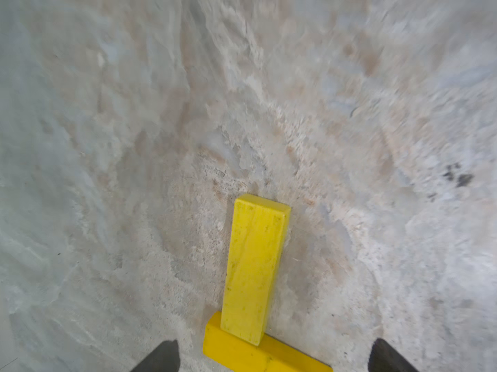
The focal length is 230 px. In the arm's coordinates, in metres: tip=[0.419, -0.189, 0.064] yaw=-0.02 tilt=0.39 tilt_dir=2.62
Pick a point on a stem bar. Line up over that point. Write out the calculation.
Stem bar: at (255, 267)
Spot straight below the gripper: (300, 286)
Offset right in the picture ≈ -0.021 m
Offset up in the picture ≈ 0.016 m
Picture right, in the arm's axes = (cos(yaw), sin(yaw)) = (cos(-0.02), sin(-0.02)) = (1.000, -0.020)
Picture up, in the arm's axes = (-sin(yaw), cos(yaw)) = (0.020, 1.000)
Move = offset right × picture right + offset up × picture up = -0.021 × (1.000, -0.020) + 0.016 × (0.020, 1.000) = (-0.021, 0.016) m
Target = tip + move = (0.419, -0.189) + (-0.021, 0.016) = (0.398, -0.173) m
Distance to move = √((-0.021)² + 0.016²) = 0.026 m
Lined up before moving (within 0.02 m)? 0.026 ≥ 0.02, so no
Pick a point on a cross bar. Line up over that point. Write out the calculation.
Cross bar: at (267, 370)
Spot straight below the gripper: (300, 286)
Offset right in the picture ≈ -0.017 m
Offset up in the picture ≈ -0.051 m
Picture right, in the arm's axes = (cos(yaw), sin(yaw)) = (cos(-0.02), sin(-0.02)) = (1.000, -0.020)
Picture up, in the arm's axes = (-sin(yaw), cos(yaw)) = (0.020, 1.000)
Move = offset right × picture right + offset up × picture up = -0.017 × (1.000, -0.020) + (-0.051) × (0.020, 1.000) = (-0.018, -0.051) m
Target = tip + move = (0.419, -0.189) + (-0.018, -0.051) = (0.401, -0.240) m
Distance to move = √((-0.018)² + (-0.051)²) = 0.054 m
Lined up before moving (within 0.02 m)? 0.054 ≥ 0.02, so no
